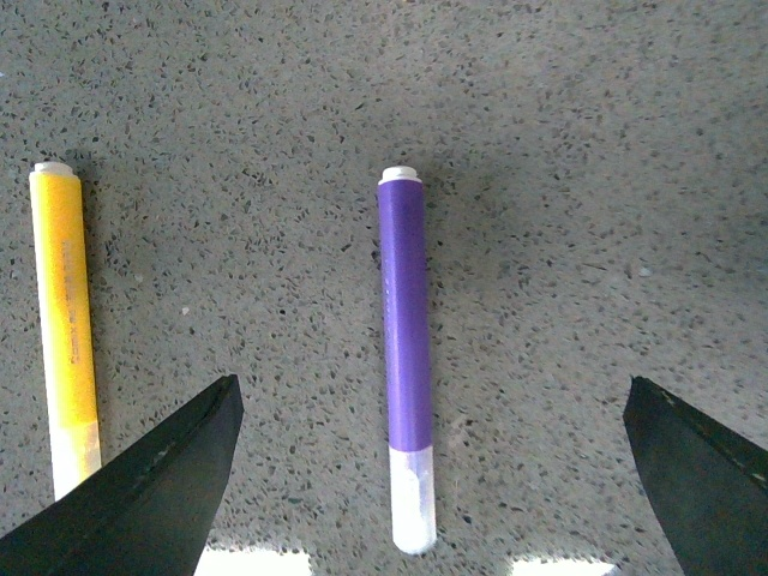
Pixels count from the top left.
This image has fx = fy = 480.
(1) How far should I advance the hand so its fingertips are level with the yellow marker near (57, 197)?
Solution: Along the gripper's pointing direction, the yellow marker near (57, 197) lies ahead of the fingertips by 8.7cm.
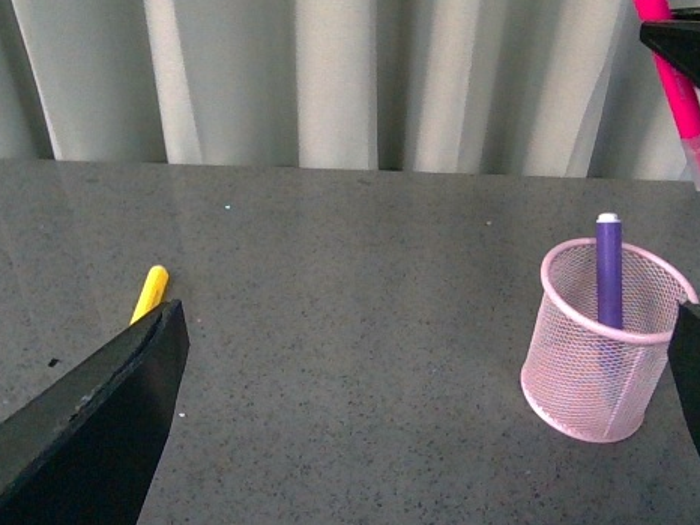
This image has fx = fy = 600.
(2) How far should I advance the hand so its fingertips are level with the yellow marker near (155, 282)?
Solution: Along the gripper's pointing direction, the yellow marker near (155, 282) lies ahead of the fingertips by 29.5cm.
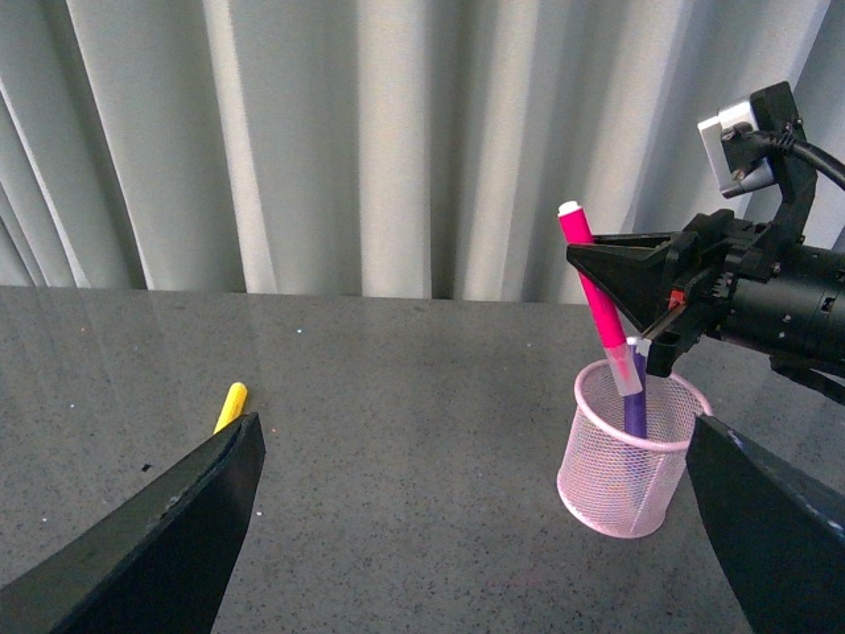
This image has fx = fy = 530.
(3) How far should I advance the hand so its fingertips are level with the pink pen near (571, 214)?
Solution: Along the gripper's pointing direction, the pink pen near (571, 214) lies ahead of the fingertips by 20.4cm.
